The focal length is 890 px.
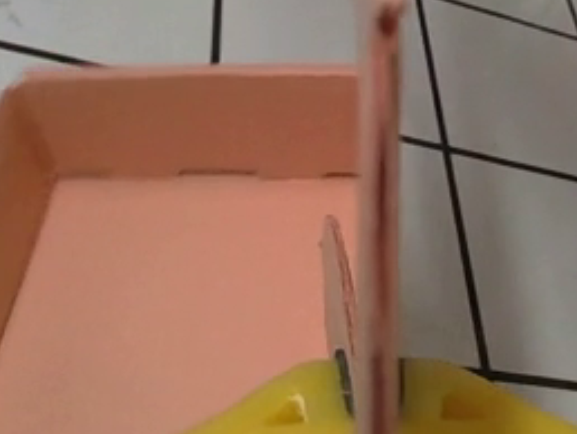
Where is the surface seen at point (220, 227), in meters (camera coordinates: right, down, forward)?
(-0.019, 0.002, 0.256)

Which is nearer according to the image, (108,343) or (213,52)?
(108,343)

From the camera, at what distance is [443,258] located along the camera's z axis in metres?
0.33

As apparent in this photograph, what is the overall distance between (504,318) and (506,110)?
111 millimetres

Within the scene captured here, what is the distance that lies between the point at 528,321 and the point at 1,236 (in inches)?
7.47

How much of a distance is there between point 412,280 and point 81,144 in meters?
0.13

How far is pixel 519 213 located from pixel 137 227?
171mm

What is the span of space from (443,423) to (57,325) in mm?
175

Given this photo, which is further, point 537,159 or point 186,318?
point 537,159

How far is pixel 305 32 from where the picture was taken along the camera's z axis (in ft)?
1.22

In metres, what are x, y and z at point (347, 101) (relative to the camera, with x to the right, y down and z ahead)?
(0.016, -0.031, 0.238)

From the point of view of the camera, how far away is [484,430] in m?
0.08

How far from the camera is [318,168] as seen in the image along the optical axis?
0.26 meters

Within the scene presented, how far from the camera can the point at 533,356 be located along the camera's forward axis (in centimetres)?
32.0

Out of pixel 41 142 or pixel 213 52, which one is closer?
pixel 41 142

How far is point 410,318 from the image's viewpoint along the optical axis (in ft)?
1.01

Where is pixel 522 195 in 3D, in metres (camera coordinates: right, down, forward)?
(0.098, -0.009, 0.366)

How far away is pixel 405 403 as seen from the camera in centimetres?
8.3

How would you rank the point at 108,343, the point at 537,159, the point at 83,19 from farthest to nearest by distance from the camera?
the point at 537,159
the point at 83,19
the point at 108,343

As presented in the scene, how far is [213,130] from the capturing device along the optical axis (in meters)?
0.25

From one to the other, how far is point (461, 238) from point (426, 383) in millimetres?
258

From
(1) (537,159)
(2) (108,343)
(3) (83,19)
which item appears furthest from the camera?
(1) (537,159)

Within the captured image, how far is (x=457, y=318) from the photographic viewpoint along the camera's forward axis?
1.039 feet
